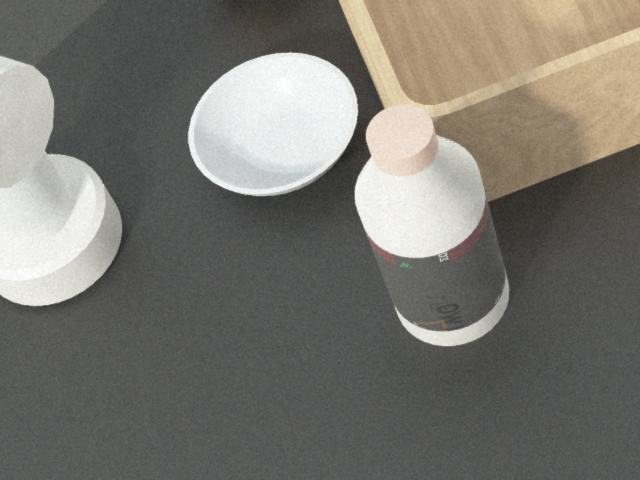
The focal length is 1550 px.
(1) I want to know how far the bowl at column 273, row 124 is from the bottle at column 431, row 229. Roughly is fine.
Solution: 21 cm
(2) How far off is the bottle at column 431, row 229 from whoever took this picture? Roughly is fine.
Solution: 70 cm
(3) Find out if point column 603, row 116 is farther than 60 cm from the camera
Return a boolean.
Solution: true
